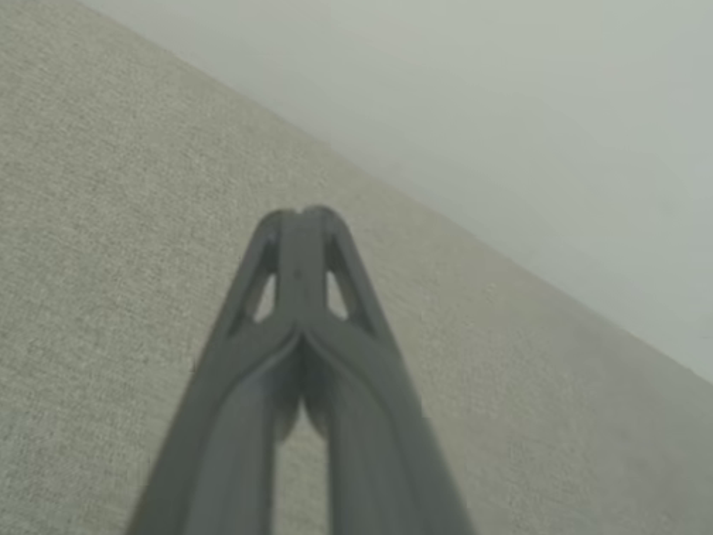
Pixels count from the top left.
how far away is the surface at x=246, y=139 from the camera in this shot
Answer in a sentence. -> From the viewpoint of this photo, the surface at x=246, y=139 is 381 millimeters away.
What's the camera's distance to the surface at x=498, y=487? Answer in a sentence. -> The camera sees the surface at x=498, y=487 at a depth of 315 millimeters.
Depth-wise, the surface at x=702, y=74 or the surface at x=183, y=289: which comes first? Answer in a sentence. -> The nearer to the camera, of the surface at x=702, y=74 and the surface at x=183, y=289, is the surface at x=183, y=289.
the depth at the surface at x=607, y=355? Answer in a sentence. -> The z-distance from the camera to the surface at x=607, y=355 is 487 millimeters.
